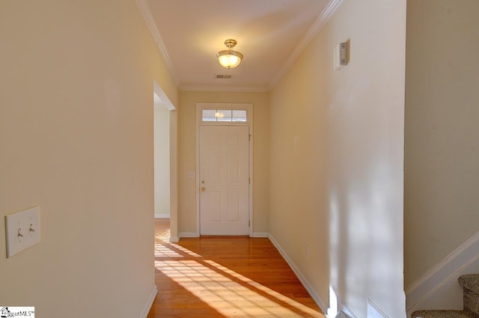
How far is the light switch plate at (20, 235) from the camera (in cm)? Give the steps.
Opposite edges: (38, 206), (7, 257)
True span ≈ 18.8 cm
Span in the image = √((38 - 7)² + (257 - 206)²) = 60 px
Focal length ≈ 230 px
Depth = focal length · true span / span in the image = 230 · 18.8 / 60 = 72.1 cm
